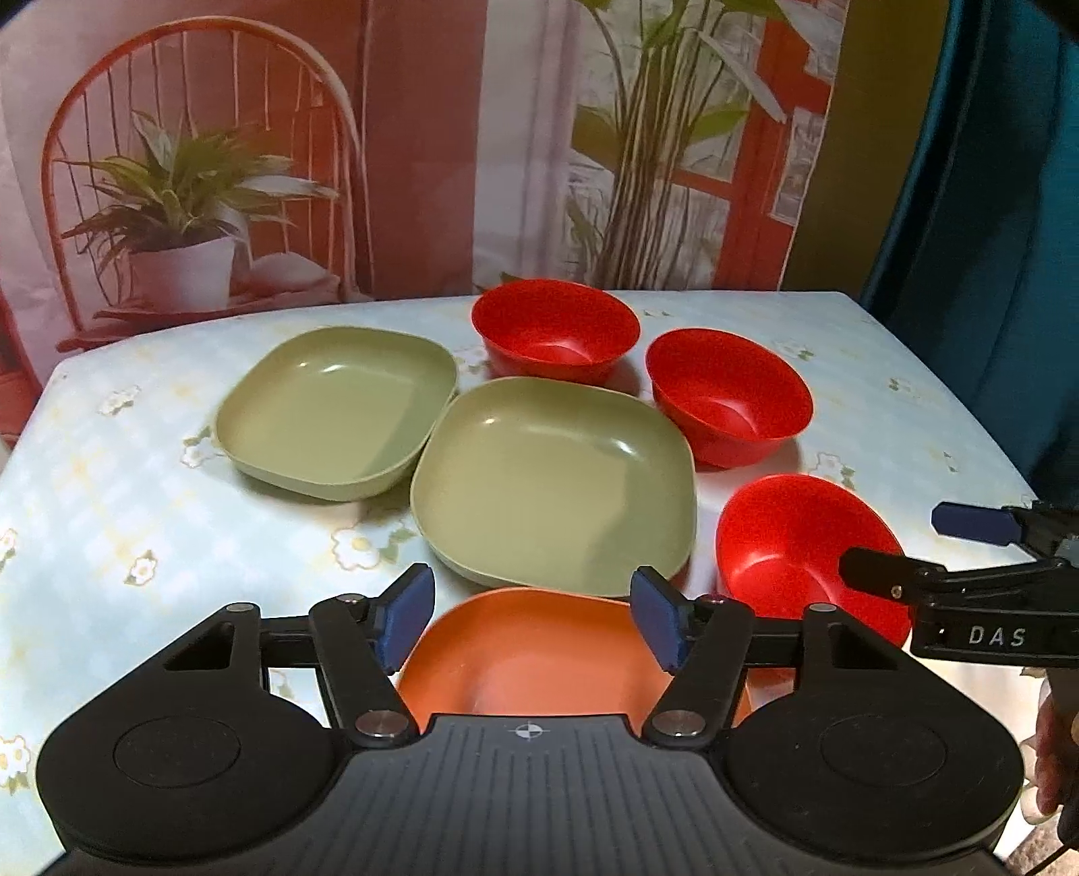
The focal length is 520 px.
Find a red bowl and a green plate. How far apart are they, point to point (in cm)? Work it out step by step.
Red bowl: pixel (732, 397), depth: about 35.0 cm
Green plate: pixel (552, 484), depth: about 29.3 cm
Offset in the image plane: about 14.6 cm
Depth offset = 35.0 - 29.3 = 5.7 cm
Distance = sqrt(offset in the image plane^2 + depth offset^2) = sqrt(14.6^2 + 5.7^2) = 15.7 cm
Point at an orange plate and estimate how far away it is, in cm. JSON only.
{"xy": [522, 652], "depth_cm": 21.0}
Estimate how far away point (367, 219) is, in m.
0.44
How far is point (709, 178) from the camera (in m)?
0.46
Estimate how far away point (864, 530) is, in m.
0.23
